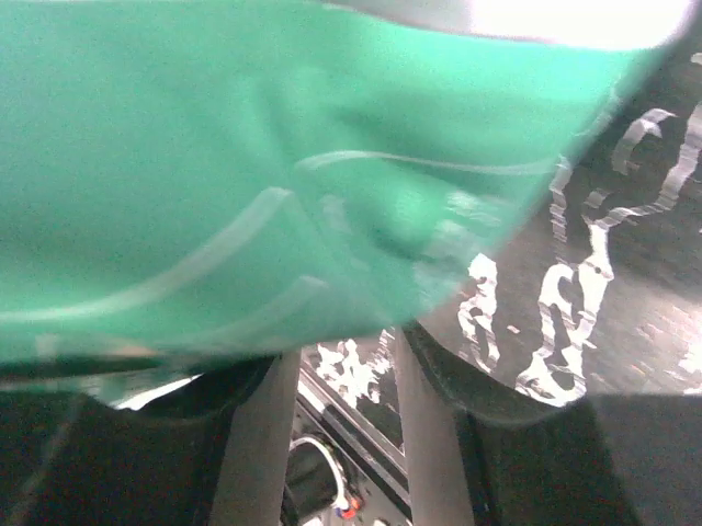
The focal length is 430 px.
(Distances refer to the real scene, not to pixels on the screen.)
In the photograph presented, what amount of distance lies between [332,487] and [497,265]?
26.2 centimetres

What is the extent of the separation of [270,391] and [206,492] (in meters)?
0.04

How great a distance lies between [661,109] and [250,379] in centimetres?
18.7

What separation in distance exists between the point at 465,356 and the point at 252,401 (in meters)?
0.21

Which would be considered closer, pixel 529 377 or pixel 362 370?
pixel 529 377

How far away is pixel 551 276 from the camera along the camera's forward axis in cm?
21.7

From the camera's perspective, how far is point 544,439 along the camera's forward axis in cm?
4.2

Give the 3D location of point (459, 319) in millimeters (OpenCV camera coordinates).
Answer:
(66, 32, 265)

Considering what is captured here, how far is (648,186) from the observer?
0.584 feet

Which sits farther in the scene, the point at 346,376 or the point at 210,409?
the point at 346,376

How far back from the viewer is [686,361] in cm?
18.1

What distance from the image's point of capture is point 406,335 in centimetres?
12.5

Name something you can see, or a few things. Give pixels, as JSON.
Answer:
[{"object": "blurred green bag", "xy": [221, 164]}]

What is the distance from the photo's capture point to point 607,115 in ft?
0.60

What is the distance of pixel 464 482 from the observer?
0.06 metres

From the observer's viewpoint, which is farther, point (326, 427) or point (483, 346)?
point (326, 427)

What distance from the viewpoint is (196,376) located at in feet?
0.32

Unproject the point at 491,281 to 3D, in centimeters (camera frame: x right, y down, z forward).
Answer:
(7.9, 0.8, 24.2)
